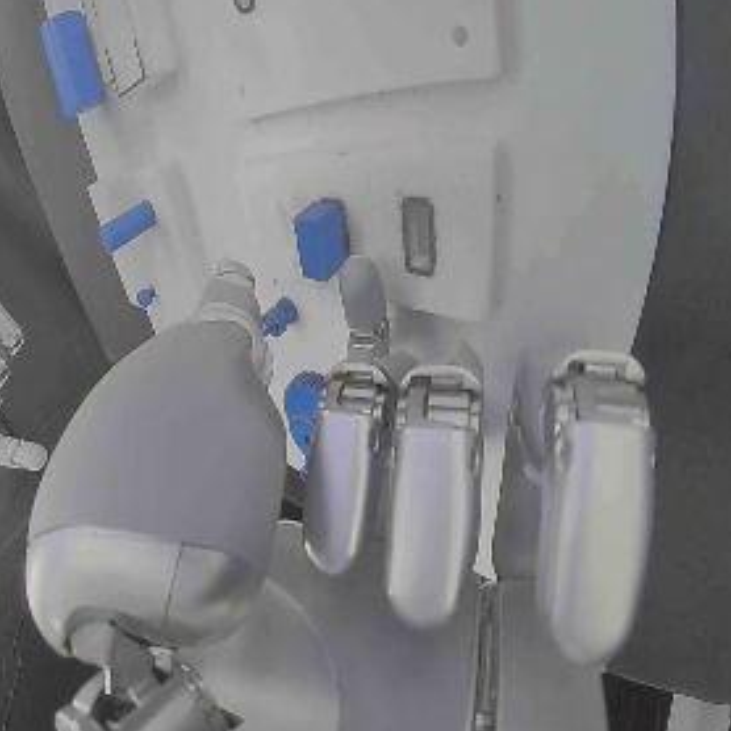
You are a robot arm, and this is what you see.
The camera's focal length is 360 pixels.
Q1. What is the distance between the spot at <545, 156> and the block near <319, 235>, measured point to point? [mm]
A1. Roughly 80mm.

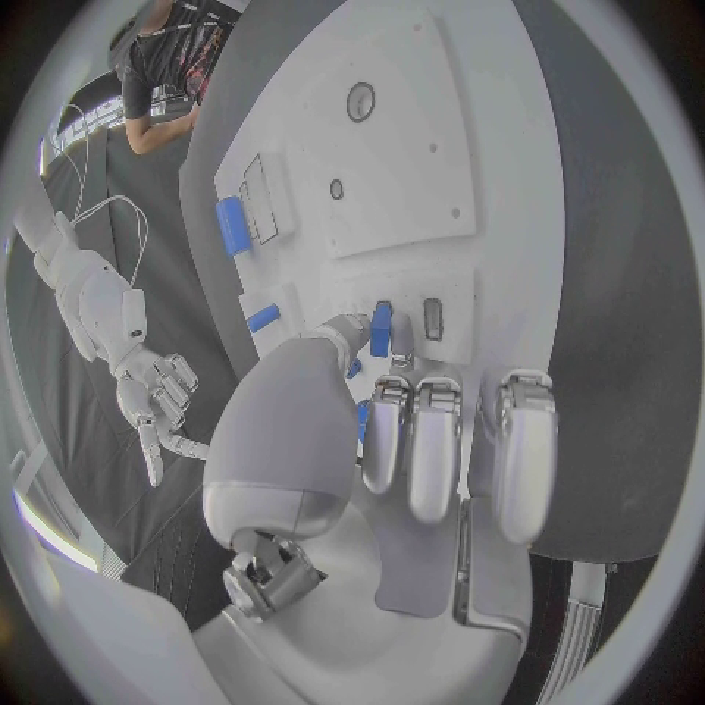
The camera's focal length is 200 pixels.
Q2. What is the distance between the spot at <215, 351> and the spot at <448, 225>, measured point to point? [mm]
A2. Roughly 1349mm.

